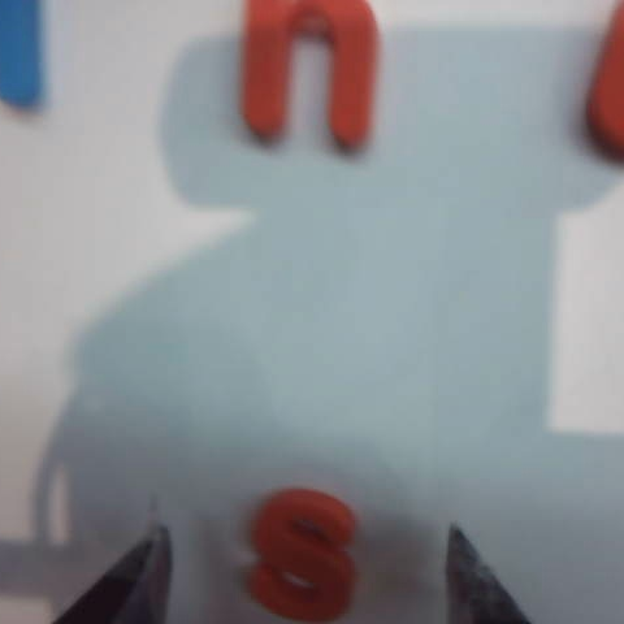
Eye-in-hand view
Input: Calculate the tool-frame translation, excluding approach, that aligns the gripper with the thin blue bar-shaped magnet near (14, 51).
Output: 5.1 centimeters to the left; 6.7 centimeters up
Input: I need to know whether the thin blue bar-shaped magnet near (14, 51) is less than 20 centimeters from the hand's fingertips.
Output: yes
